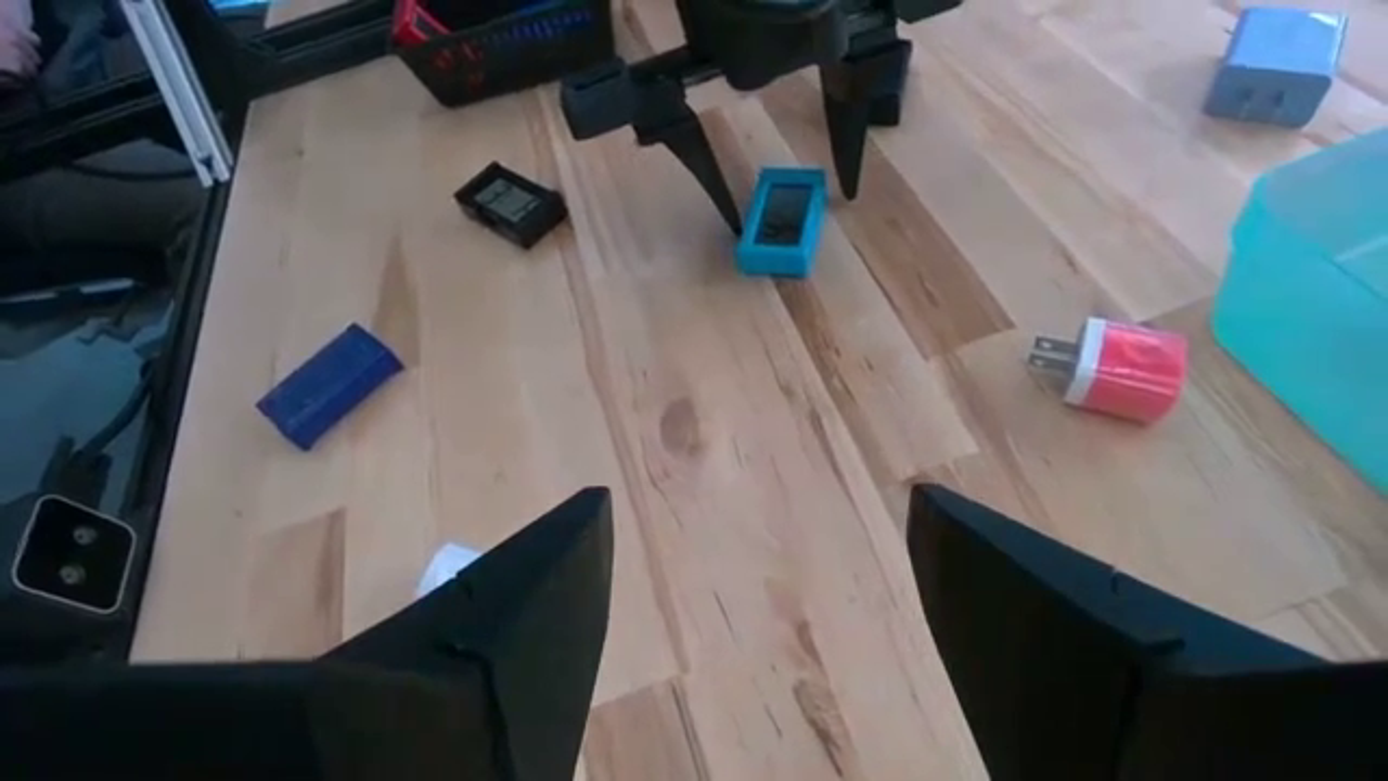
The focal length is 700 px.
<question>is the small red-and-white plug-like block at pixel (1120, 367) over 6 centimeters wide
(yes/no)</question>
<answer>No</answer>
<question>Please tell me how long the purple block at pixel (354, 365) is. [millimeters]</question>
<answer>Approximately 62 millimeters</answer>
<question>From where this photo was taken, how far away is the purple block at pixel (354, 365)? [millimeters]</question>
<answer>Approximately 346 millimeters</answer>
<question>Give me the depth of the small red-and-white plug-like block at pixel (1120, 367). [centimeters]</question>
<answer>Approximately 25.5 centimeters</answer>
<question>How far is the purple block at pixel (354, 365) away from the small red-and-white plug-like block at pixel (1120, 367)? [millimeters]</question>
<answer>Approximately 338 millimeters</answer>
